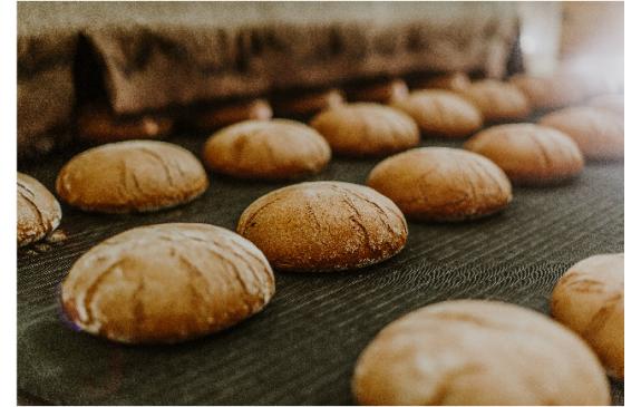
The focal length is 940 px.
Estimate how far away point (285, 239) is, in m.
1.004
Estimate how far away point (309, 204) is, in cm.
102.5
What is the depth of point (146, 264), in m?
0.859
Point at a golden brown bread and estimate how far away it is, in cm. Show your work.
Pixel: (477, 360)
Edges: (359, 358), (598, 362)
Size in pixels = √((598 - 359)² + (362 - 358)²) = 239 px
True size ≈ 18.3 cm
Depth = focal length · true size / size in pixels = 940 · 18.3 / 239 = 72.0 cm
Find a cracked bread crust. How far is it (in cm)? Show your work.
Pixel: (167, 283)
Edges: (62, 297), (270, 272)
Size in pixels = √((270 - 62)² + (297 - 272)²) = 209 px
True size ≈ 19.2 cm
Depth = focal length · true size / size in pixels = 940 · 19.2 / 209 = 86.4 cm
